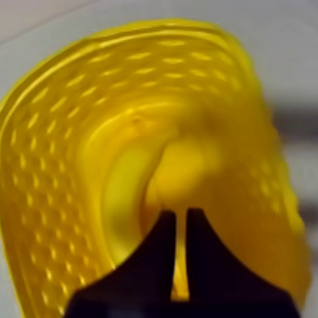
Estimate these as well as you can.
* **farther of the banana located at (191, 165) and the spot at pixel (114, 21):** The spot at pixel (114, 21)
* **farther of the spot at pixel (24, 68) and the spot at pixel (183, 43):** The spot at pixel (24, 68)
* **farther of the spot at pixel (225, 87) and the spot at pixel (288, 70):** The spot at pixel (288, 70)
